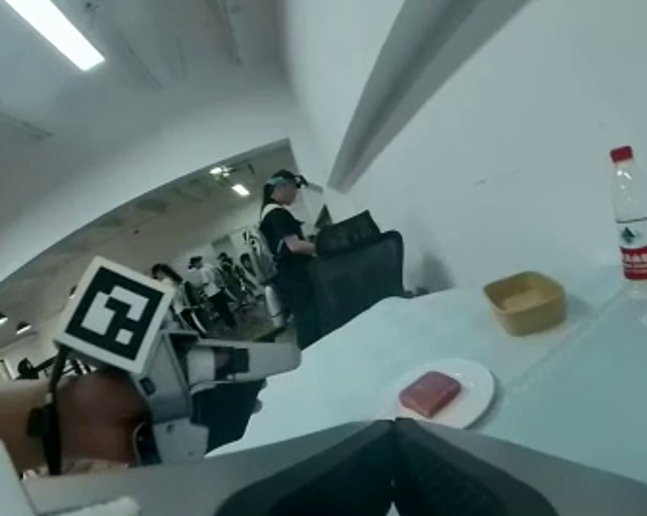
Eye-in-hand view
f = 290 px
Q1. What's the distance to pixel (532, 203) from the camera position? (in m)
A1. Approx. 0.63 m.

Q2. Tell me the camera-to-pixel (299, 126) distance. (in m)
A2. Approx. 3.15 m.

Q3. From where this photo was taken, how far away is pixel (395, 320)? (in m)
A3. Approx. 0.65 m.

